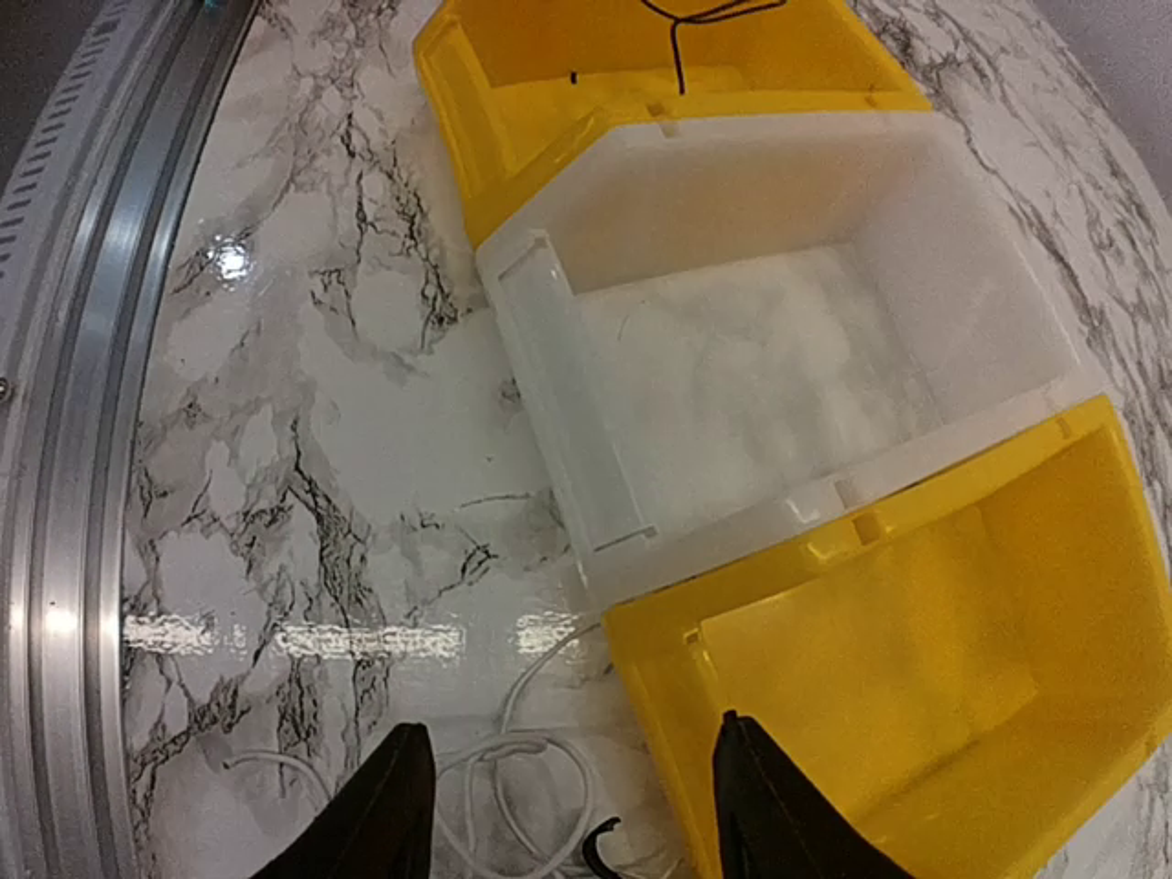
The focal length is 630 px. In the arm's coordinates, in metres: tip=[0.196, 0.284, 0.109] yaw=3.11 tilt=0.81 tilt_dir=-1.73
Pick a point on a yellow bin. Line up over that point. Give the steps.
Yellow bin: pixel (954, 654)
Going straight down, the gripper lands at: (532, 706)
Error right in the image ≈ 0.162 m
Error up in the image ≈ 0.005 m
Image right, in the arm's axes = (cos(yaw), sin(yaw)) = (cos(3.11), sin(3.11)) = (-1.000, 0.032)
Image up, in the arm's axes = (-sin(yaw), cos(yaw)) = (-0.032, -1.000)
Move = error right × image right + error up × image up = 0.162 × (-1.000, 0.032) + 0.005 × (-0.032, -1.000) = (-0.162, 0.000) m
New position = tip + move = (0.196, 0.284) + (-0.162, 0.000) = (0.034, 0.284) m
Length of the move = √((-0.162)² + 0.000²) = 0.162 m
Lined up before the move (within 0.02 m)? 0.162 ≥ 0.02, so no
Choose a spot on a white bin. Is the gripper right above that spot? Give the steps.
White bin: pixel (771, 319)
Going straight down, the gripper lands at: (532, 706)
Error right in the image ≈ 0.094 m
Error up in the image ≈ 0.141 m
Image right, in the arm's axes = (cos(yaw), sin(yaw)) = (cos(3.11), sin(3.11)) = (-1.000, 0.032)
Image up, in the arm's axes = (-sin(yaw), cos(yaw)) = (-0.032, -1.000)
Move = error right × image right + error up × image up = 0.094 × (-1.000, 0.032) + 0.141 × (-0.032, -1.000) = (-0.099, -0.138) m
New position = tip + move = (0.196, 0.284) + (-0.099, -0.138) = (0.097, 0.146) m
Length of the move = √((-0.099)² + (-0.138)²) = 0.170 m
Lined up (within 0.02 m)? 0.170 ≥ 0.02, so no
